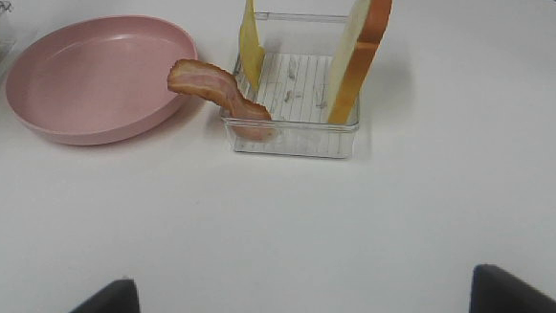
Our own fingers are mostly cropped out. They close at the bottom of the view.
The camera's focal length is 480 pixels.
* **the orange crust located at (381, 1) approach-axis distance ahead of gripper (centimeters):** 33
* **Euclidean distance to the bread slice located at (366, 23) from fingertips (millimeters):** 336
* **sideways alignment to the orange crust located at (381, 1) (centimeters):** 8 right
